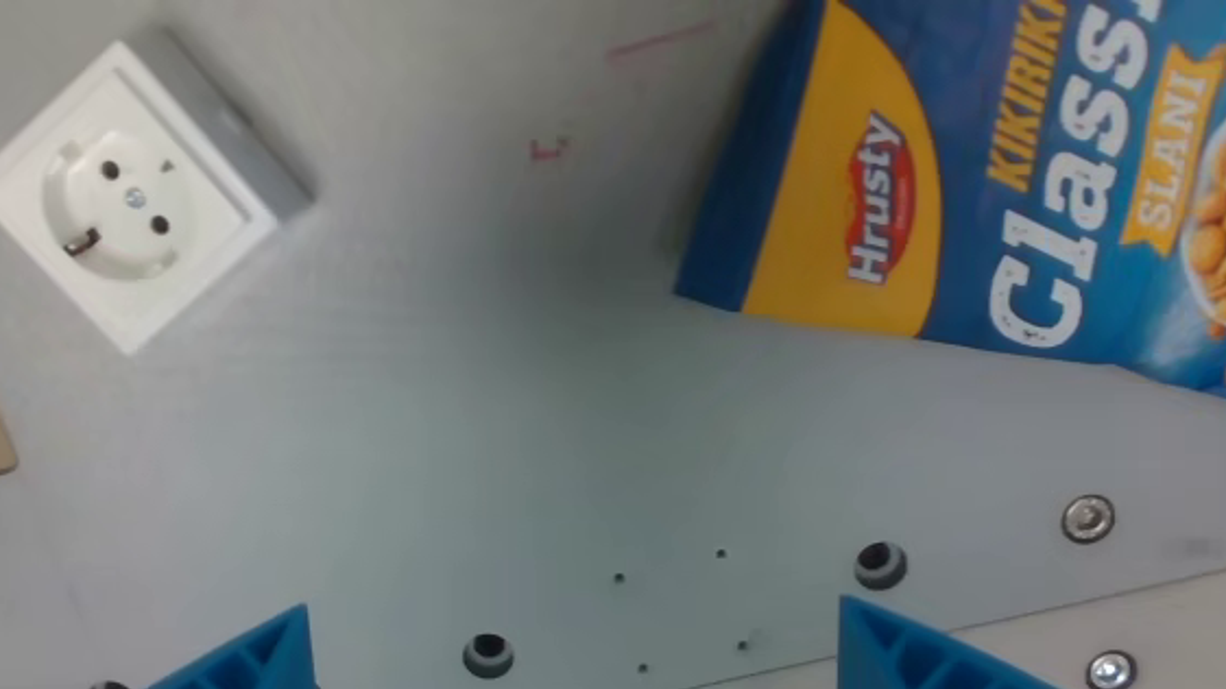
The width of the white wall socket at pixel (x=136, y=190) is 2.8 inches.
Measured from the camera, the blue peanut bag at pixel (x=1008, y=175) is 14.5 inches away.
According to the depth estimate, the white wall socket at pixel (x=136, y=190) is 14.5 inches from the camera.
